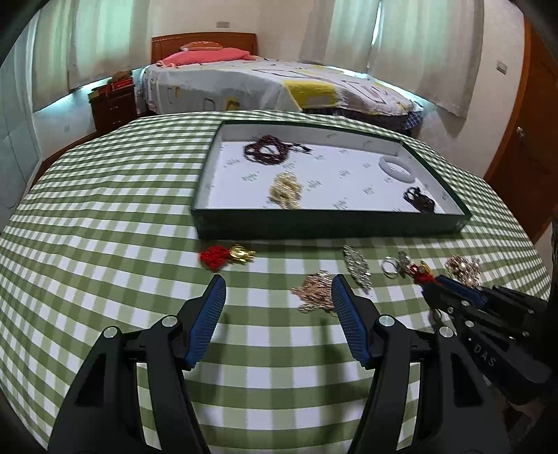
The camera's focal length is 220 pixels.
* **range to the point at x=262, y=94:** 53.1 cm
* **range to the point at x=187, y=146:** 30.0 cm
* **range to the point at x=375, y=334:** 7.0 cm
